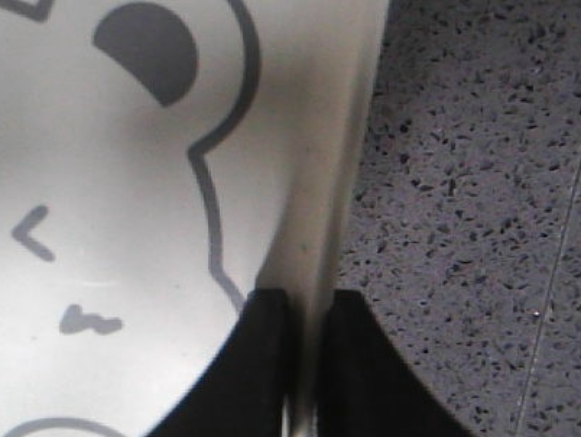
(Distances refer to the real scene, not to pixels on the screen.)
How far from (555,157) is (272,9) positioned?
0.107m

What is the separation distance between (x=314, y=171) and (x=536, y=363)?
11.7 cm

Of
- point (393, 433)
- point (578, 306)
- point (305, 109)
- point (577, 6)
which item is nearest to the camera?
point (393, 433)

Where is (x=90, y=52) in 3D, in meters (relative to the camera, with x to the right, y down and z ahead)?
(-0.034, -0.028, 0.121)

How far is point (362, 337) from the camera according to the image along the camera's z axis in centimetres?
9.9

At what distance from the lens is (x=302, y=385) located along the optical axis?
0.381 feet

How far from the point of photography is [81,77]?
4.81 inches

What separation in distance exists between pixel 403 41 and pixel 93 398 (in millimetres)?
115

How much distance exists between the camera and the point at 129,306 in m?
0.135

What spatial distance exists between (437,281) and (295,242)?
0.087 meters

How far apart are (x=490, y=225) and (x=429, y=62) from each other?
48 millimetres

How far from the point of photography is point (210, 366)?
0.092 m

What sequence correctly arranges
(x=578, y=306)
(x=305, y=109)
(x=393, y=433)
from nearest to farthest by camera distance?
(x=393, y=433) → (x=305, y=109) → (x=578, y=306)

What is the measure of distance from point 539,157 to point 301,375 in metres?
0.110

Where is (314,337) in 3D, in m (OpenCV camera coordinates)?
(0.004, 0.019, 0.118)

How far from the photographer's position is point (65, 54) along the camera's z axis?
0.121 metres

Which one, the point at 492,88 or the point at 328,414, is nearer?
the point at 328,414

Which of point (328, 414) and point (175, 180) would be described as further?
point (175, 180)

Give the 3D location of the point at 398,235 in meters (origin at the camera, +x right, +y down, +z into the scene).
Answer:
(0.030, 0.005, 0.203)

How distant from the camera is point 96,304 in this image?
0.444 ft

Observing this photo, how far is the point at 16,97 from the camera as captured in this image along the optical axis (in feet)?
0.406

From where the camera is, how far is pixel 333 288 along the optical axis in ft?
0.409
